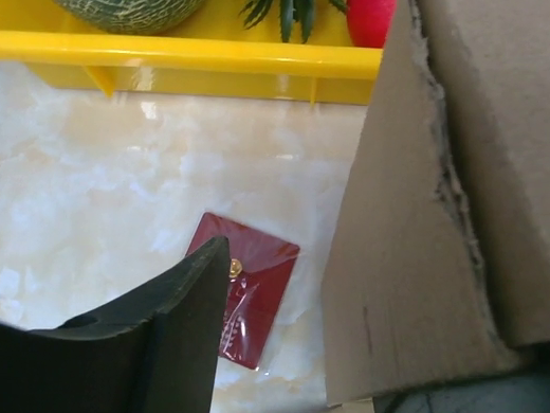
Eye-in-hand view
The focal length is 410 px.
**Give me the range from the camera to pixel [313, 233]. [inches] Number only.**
9.4

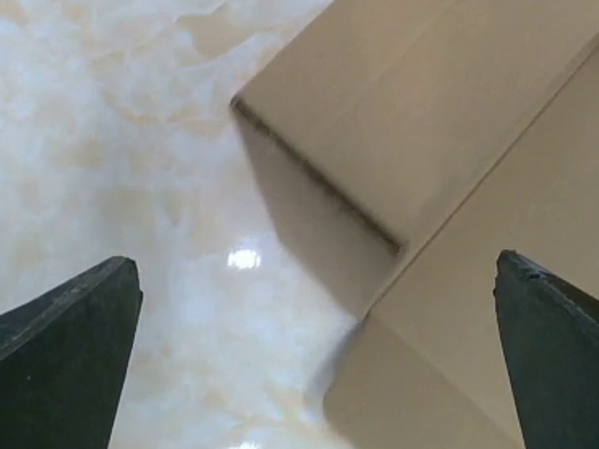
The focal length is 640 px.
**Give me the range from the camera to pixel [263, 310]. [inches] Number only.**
13.2

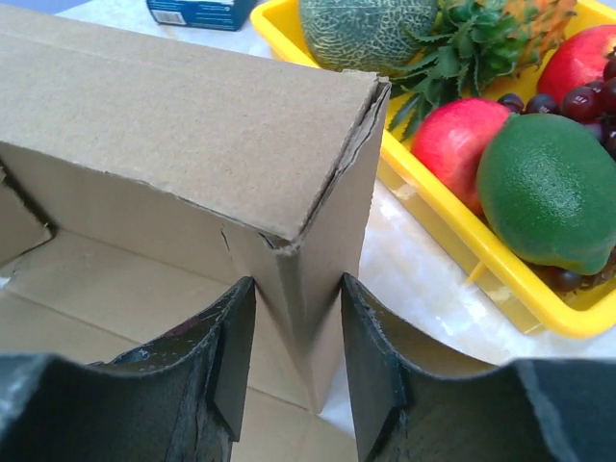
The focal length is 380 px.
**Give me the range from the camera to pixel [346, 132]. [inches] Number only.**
4.4

